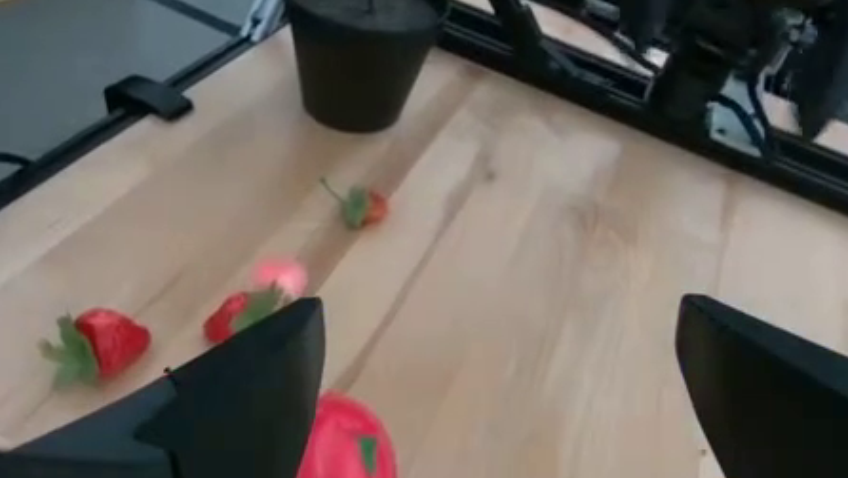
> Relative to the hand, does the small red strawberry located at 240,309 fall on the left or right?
left
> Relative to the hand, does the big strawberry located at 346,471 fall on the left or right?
left
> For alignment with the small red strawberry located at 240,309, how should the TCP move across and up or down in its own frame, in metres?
left by 0.109 / down by 0.094
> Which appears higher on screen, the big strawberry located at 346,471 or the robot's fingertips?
the robot's fingertips
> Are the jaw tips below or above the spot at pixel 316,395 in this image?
above
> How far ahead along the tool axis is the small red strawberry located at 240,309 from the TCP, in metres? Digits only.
0.171
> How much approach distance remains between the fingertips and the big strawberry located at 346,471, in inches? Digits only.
3.8
